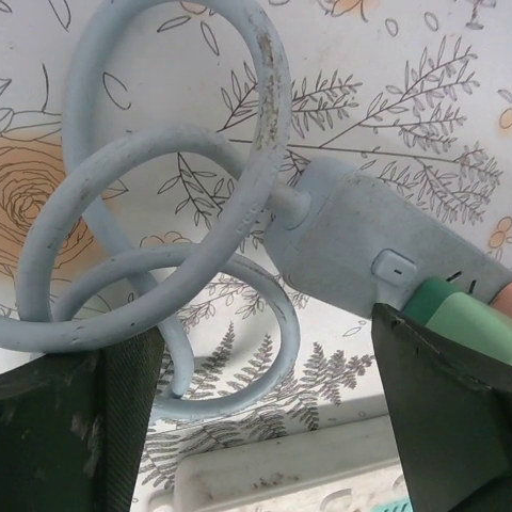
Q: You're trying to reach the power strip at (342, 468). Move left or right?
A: It's right for the power strip at (342, 468).
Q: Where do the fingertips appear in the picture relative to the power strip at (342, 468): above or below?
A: In the picture, the fingertips are above the power strip at (342, 468).
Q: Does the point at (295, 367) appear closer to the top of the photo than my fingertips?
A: No.
